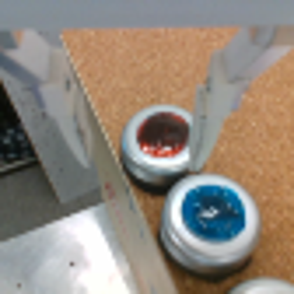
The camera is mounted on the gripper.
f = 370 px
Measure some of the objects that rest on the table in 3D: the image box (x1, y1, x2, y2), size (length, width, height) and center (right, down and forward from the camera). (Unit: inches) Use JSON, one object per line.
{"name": "blue silver round container", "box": [161, 175, 259, 276], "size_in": [2.5, 2.4, 1.7], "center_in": [1.7, 2.2, 10.2]}

